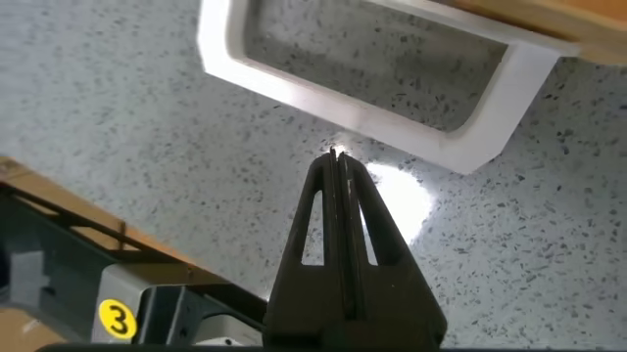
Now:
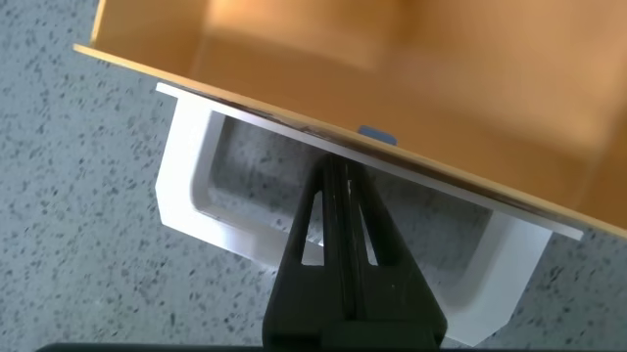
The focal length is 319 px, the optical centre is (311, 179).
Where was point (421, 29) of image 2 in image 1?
out of view
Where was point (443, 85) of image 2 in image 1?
out of view
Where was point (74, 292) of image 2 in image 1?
[152, 47]
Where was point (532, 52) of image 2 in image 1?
out of view
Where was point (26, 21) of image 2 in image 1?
out of view
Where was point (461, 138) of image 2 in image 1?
out of view
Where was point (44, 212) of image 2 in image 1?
out of view
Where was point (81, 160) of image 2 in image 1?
out of view
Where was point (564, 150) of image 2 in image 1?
out of view
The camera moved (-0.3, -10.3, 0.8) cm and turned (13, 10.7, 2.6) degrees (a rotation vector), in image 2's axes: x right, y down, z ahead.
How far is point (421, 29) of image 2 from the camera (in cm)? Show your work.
Same point in image 1: out of view, so can't triangulate
Estimated depth: about 14.0 cm
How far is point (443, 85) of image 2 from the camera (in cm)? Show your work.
Same point in image 1: out of view, so can't triangulate
Estimated depth: about 13.9 cm
